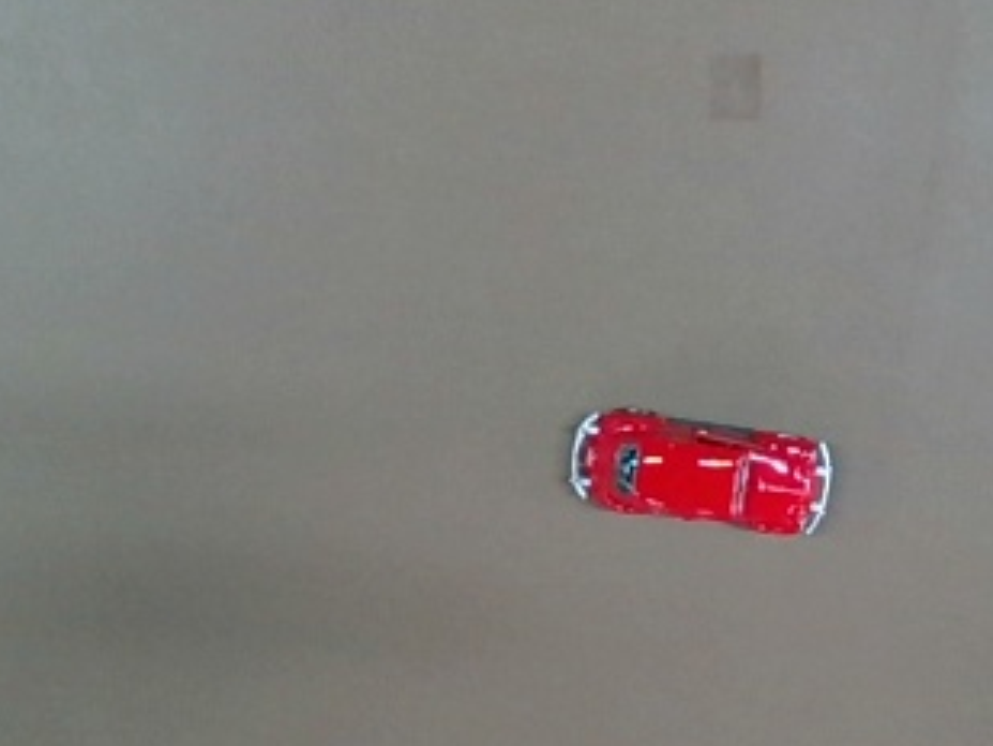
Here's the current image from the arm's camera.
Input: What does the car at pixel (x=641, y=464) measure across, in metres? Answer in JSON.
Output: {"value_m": 0.045}
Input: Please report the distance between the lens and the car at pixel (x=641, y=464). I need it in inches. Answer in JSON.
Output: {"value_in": 21.8}
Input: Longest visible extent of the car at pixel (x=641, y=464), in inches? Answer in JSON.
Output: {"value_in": 4.6}
